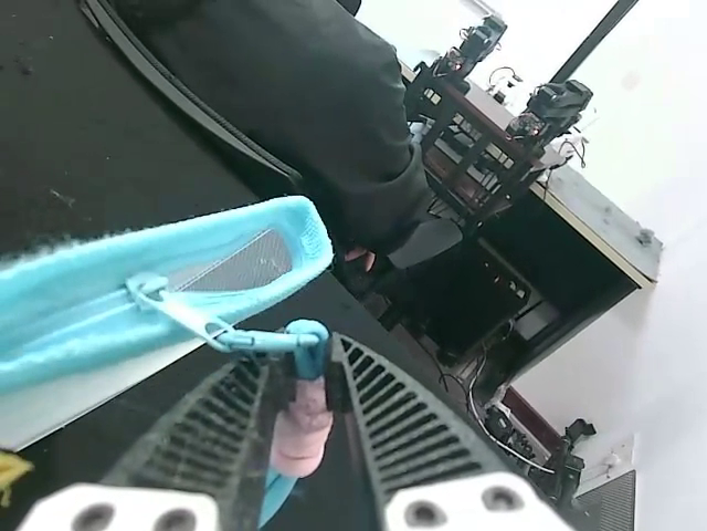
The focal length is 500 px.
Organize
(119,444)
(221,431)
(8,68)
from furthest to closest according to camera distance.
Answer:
(8,68) > (119,444) > (221,431)

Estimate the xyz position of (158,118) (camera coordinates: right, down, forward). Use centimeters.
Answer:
(-20.8, -14.9, 50.8)

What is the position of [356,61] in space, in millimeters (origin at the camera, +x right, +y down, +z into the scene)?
(-7, -223, 546)

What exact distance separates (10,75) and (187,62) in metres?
0.180

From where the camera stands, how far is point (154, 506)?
0.237 feet

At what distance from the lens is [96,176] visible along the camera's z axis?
413 mm

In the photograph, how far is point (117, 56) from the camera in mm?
542

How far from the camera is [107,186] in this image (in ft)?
1.350

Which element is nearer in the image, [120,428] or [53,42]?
[120,428]

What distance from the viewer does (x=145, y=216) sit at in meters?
0.411

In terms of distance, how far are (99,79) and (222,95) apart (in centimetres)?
12.2

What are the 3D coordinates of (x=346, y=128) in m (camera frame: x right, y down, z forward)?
(-0.019, -0.157, 0.572)

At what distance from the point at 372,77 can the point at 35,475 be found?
47.1 cm

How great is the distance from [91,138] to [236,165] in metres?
0.137

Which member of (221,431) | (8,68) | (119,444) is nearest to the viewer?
(221,431)

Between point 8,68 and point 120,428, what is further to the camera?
point 8,68

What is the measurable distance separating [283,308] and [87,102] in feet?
0.892

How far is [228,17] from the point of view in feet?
1.754

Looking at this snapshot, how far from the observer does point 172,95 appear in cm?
53.2

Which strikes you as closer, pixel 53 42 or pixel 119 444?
pixel 119 444

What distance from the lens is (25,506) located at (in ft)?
0.805

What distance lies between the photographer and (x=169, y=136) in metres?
0.497

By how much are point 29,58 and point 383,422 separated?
53.8 centimetres
